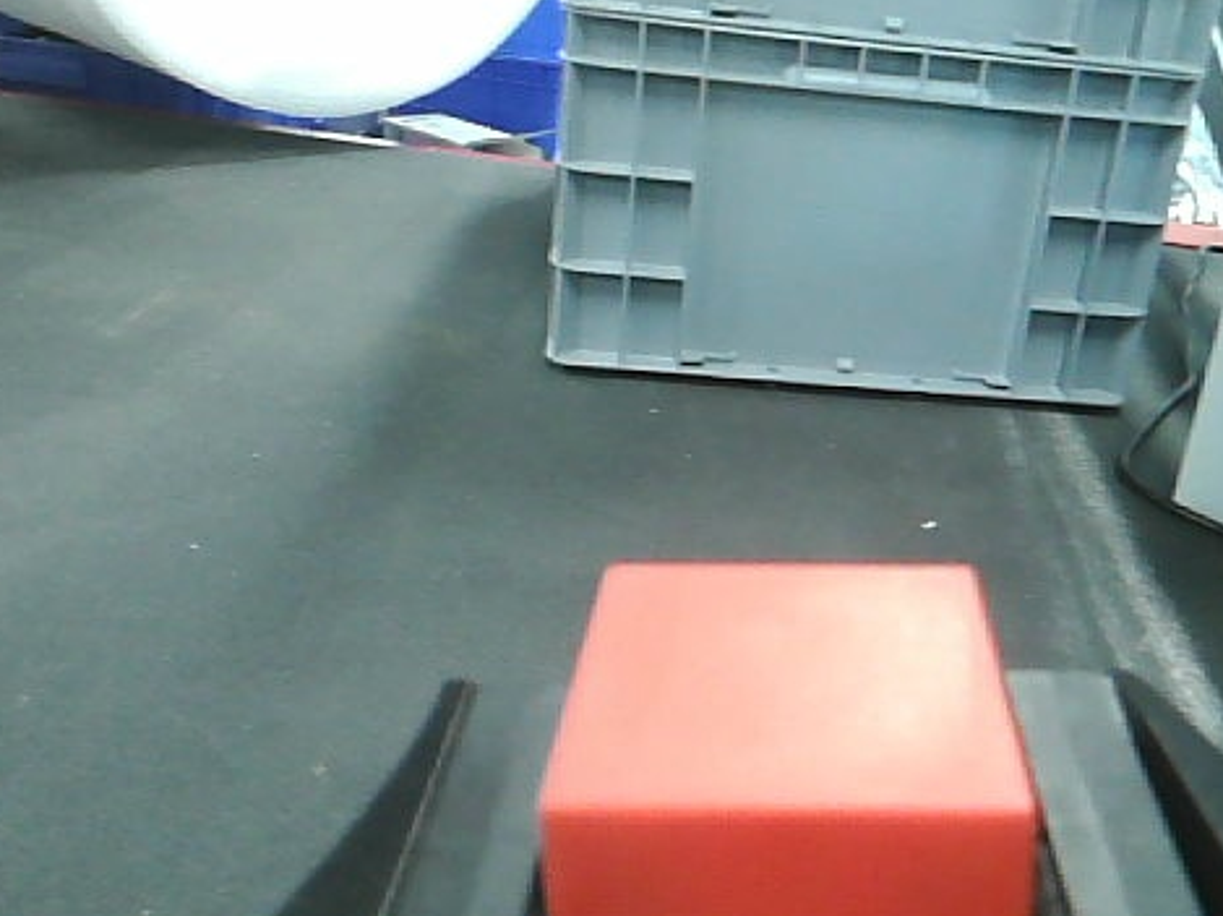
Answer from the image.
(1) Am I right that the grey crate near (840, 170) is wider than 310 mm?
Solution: no
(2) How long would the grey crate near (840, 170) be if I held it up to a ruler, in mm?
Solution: about 382 mm
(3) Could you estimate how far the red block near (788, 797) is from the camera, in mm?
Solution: about 84 mm
